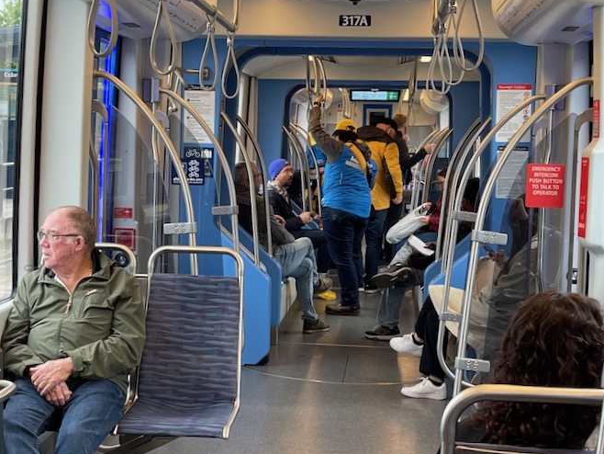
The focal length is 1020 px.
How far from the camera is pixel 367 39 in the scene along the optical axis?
27.3ft

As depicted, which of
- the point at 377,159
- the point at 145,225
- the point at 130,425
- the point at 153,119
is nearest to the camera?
the point at 130,425

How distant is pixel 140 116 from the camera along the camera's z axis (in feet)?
17.7

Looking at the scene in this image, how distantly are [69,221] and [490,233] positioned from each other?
6.14 ft

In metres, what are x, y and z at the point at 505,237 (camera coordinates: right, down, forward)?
(0.92, 0.05, 4.66)

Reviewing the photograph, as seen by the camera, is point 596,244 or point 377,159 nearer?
point 596,244

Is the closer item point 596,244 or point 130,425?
point 130,425

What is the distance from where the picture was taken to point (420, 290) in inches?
420

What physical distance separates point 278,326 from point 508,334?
18.8ft

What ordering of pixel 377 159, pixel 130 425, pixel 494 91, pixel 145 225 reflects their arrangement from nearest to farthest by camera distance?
pixel 130 425 < pixel 145 225 < pixel 494 91 < pixel 377 159

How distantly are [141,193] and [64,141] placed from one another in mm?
498

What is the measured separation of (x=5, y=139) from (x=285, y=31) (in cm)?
371

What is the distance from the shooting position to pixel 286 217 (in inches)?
364

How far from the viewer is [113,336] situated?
3.92m

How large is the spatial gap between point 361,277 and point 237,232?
13.3 feet

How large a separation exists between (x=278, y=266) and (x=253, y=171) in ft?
2.63

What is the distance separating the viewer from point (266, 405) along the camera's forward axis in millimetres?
5890

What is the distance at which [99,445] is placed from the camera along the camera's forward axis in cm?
389

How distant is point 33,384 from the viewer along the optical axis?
3.79m

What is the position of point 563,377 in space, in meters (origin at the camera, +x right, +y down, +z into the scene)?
(0.59, 0.34, 2.35)

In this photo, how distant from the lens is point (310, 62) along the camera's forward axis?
10.9 metres

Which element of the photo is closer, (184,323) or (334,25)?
(184,323)

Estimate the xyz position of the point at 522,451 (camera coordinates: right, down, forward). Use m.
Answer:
(0.44, 0.45, 2.06)
